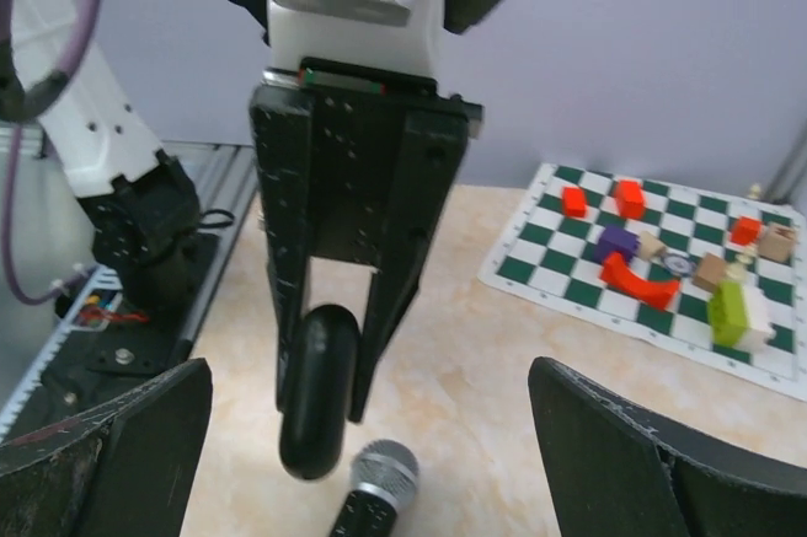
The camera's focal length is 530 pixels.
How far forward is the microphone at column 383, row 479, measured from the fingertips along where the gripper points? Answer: 0.059 metres
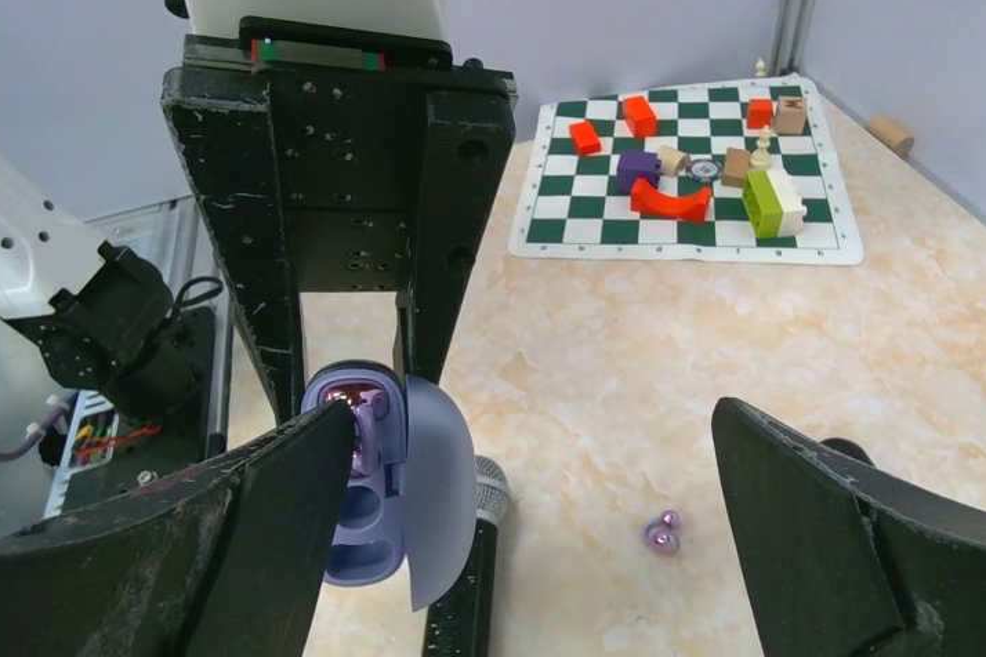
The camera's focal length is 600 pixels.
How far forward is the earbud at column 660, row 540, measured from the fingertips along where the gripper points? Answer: 0.066 metres
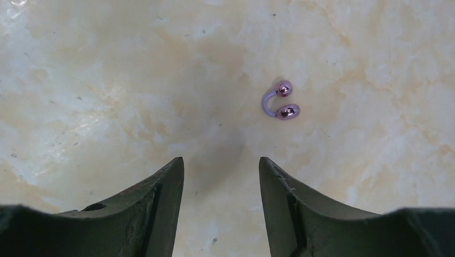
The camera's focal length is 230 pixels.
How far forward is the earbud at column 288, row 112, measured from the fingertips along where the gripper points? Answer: 0.047 metres
